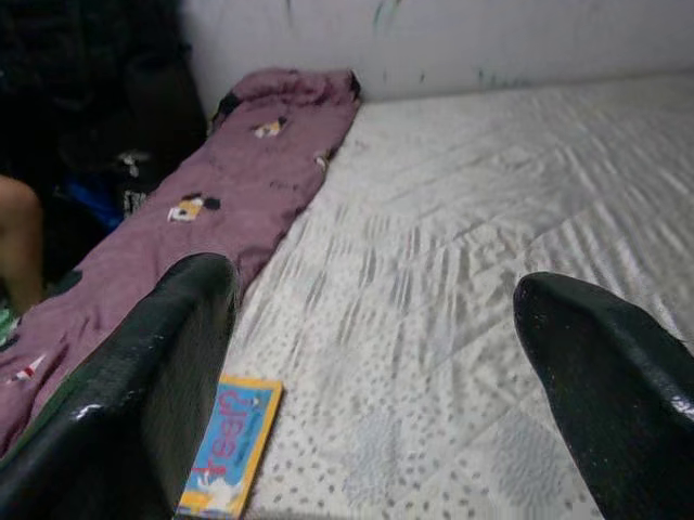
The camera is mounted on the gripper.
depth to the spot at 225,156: 119.1cm.
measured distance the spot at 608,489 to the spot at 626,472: 0.6cm.
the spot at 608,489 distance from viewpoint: 7.0cm.
